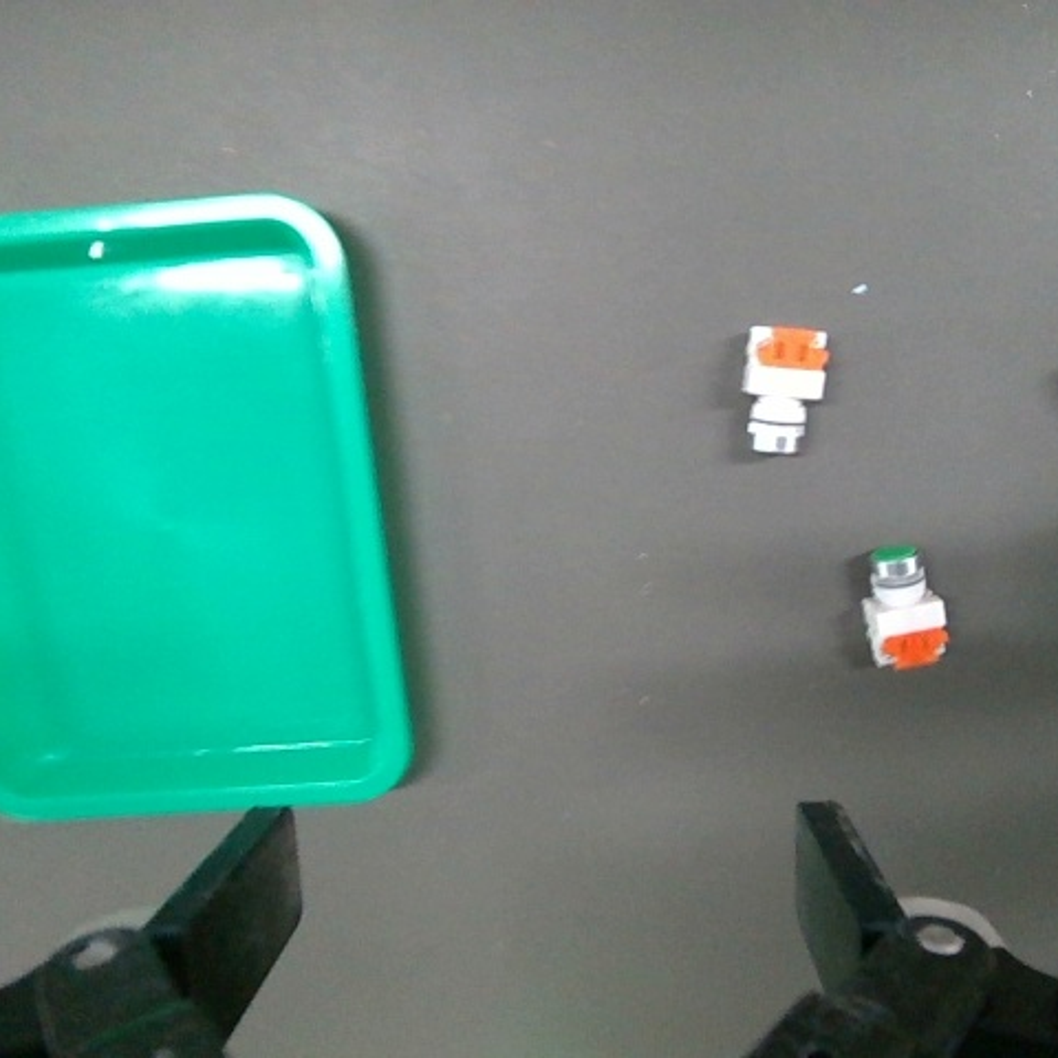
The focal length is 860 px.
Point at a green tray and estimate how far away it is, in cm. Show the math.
Position in the image: (135, 490)
Opposite edges: (117, 205), (166, 810)
Size in pixels = √((166 - 117)² + (810 - 205)²) = 607 px
True size ≈ 33.2 cm
Distance = focal length × true size / size in pixels = 860 × 33.2 / 607 = 47.0 cm
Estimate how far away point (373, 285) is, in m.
0.451
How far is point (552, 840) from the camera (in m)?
0.521
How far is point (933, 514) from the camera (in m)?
0.474
